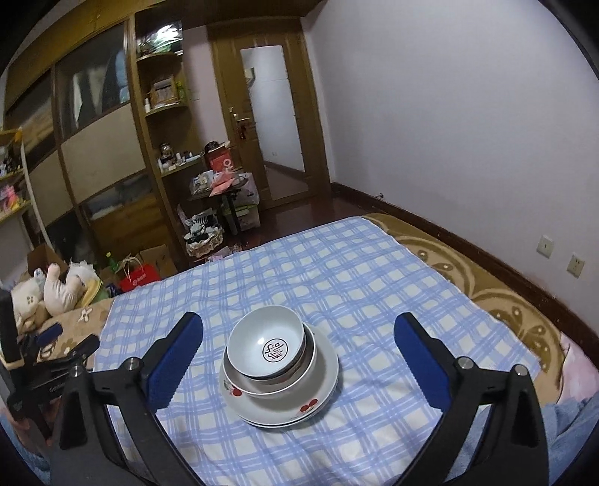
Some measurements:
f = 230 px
The surface at [413, 176] and the surface at [431, 257] sit about 107.0 cm from each other.
Along the camera's viewing axis, the surface at [413, 176] is 135.2 cm out.
Taking the surface at [431, 257] as the reference, the surface at [477, 256] is farther away by 50.6 cm.
The surface at [175, 420] sits 26.2 cm from the camera.
